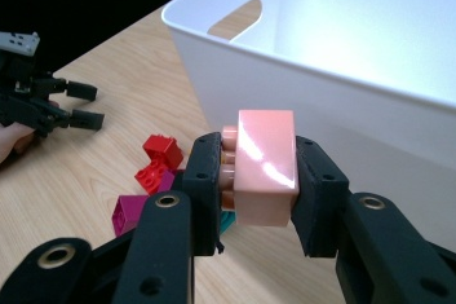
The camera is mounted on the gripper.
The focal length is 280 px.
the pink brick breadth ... 2 centimetres
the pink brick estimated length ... 4 centimetres
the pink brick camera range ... 9 centimetres
